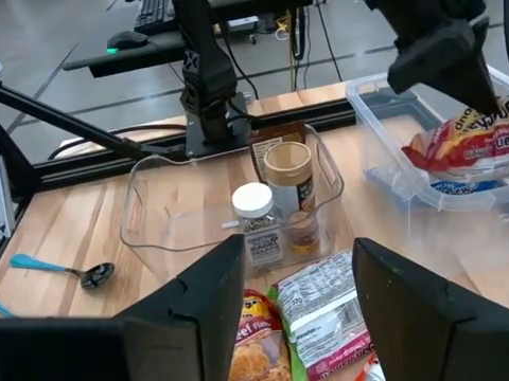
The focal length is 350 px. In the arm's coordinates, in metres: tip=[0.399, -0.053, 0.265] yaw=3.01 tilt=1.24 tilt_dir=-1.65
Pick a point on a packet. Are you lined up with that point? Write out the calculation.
Packet: at (503, 126)
Going straight down, the gripper lands: below the image
Gap right in the image ~ 0.181 m
Gap up in the image ~ 0.192 m
Image right, in the arm's axes = (cos(yaw), sin(yaw)) = (cos(3.01), sin(3.01)) = (-0.991, 0.131)
Image up, in the arm's axes = (-sin(yaw), cos(yaw)) = (-0.131, -0.991)
Move = gap right * image right + gap up * image up = 0.181 * (-0.991, 0.131) + 0.192 * (-0.131, -0.991) = (-0.205, -0.167) m
Goal = tip + move = (0.399, -0.053) + (-0.205, -0.167) = (0.194, -0.220) m
Distance to move = sqrt((-0.205)**2 + (-0.167)**2) = 0.264 m
Lined up (within 0.02 m)? 0.264 >= 0.02, so no
